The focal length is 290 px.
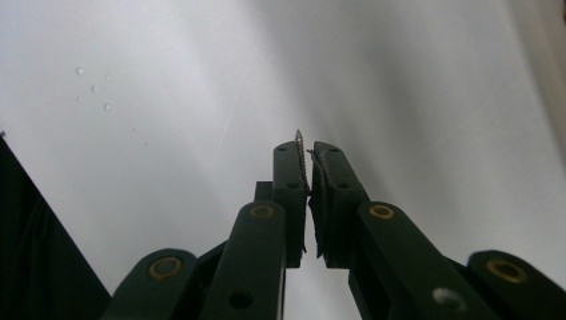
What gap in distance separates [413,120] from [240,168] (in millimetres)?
98

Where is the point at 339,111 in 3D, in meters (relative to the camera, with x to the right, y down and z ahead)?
(0.031, -0.026, 0.157)

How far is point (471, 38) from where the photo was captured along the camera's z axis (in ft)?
0.499

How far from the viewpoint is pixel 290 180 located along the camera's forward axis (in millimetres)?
86

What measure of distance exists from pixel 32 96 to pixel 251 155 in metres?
0.120

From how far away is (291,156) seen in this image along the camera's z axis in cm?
10.5

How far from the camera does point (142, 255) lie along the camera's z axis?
0.166 metres

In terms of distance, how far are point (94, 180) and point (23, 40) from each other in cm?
7.9

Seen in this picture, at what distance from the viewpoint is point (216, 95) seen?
0.154 m

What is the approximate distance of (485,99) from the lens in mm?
157

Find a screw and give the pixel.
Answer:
(299, 140)

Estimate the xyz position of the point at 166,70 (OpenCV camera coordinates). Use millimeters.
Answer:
(-61, -47, 152)

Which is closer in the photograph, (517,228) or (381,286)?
(381,286)

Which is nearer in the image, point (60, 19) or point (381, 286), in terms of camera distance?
point (381, 286)

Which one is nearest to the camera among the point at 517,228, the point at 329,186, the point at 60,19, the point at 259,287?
the point at 259,287

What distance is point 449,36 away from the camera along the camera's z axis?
152mm

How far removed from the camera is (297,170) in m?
0.093
